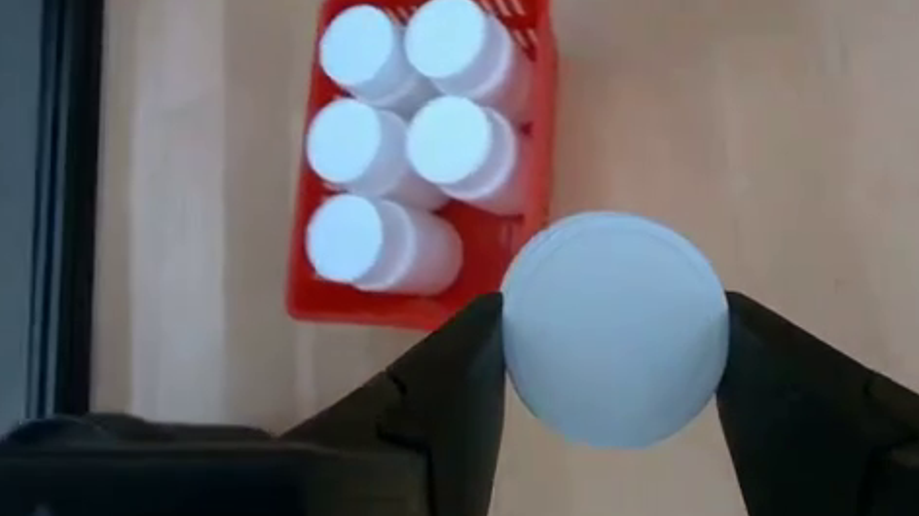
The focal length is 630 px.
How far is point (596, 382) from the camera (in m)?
0.10
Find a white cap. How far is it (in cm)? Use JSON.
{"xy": [616, 331], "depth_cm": 10.0}
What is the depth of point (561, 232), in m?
0.10
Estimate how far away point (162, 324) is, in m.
0.38
